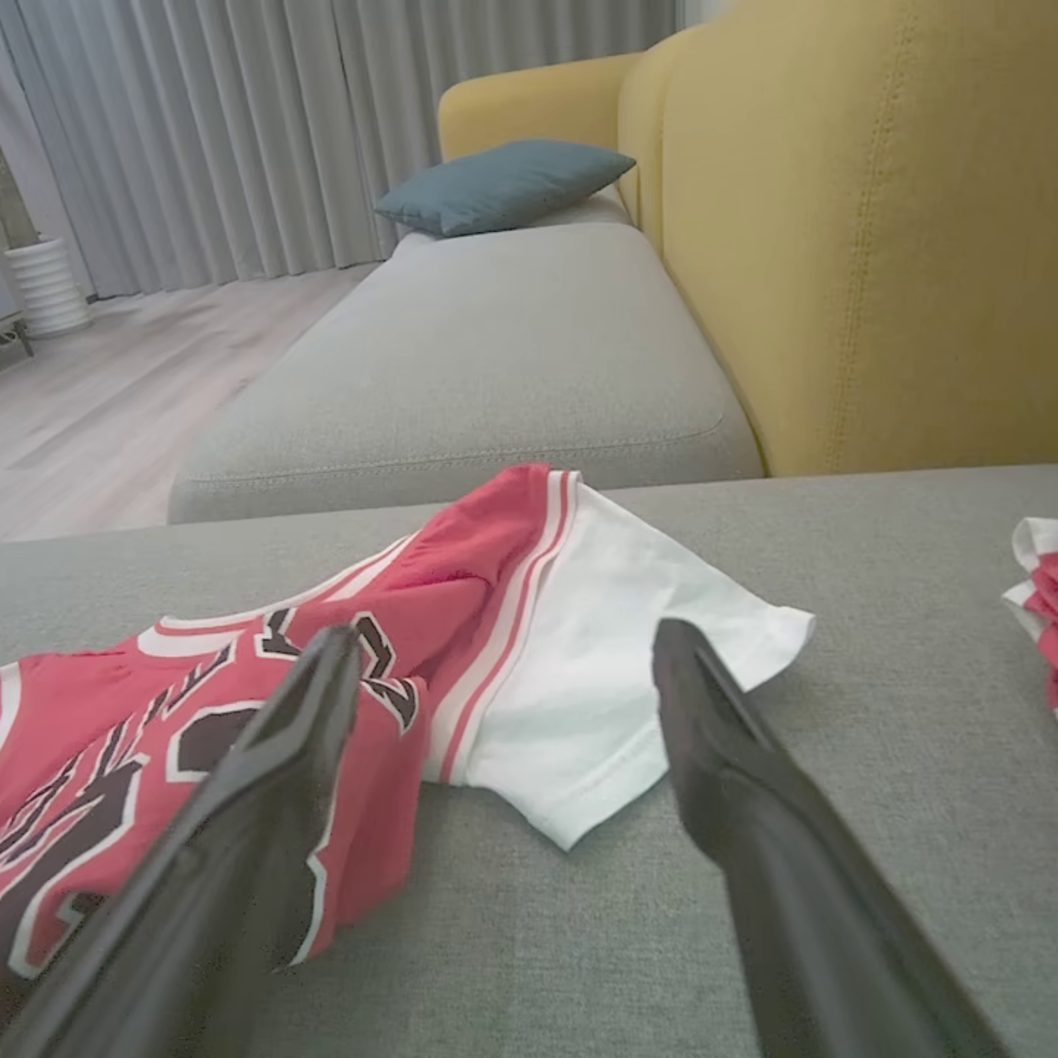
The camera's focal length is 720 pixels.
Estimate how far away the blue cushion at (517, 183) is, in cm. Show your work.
Physical size ≈ 52.5 cm
Edges: (395, 221), (615, 153)
Size in the image = √((615 − 395)² + (221 − 153)²) = 230 px
Distance from the camera = focal length × physical size ÷ size in the image = 720 × 52.5 ÷ 230 = 164.3 cm
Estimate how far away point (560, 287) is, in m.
0.996
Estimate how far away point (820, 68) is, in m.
0.486
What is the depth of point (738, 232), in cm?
72.8
